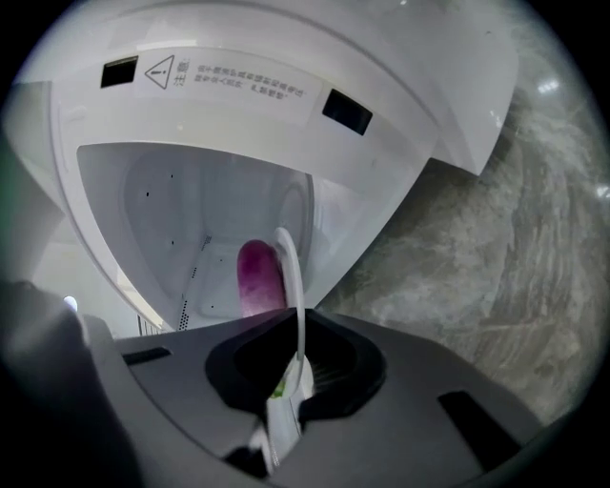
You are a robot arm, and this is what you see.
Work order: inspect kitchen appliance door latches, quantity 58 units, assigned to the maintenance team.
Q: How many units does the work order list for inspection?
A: The work order lists 58 units.
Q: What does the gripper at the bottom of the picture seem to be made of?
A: It seems to be made of dark gray and black plastic.
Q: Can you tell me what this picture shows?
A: A dark gripper holds a white plate upright next to a purple, eggplant-like object at the opening of a white microwave-like appliance with a warning label.
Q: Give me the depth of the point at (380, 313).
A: About 0.112 m.
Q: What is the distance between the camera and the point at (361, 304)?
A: About 0.134 m.
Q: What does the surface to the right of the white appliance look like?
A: It is a gray, mottled surface that looks like stone or concrete.
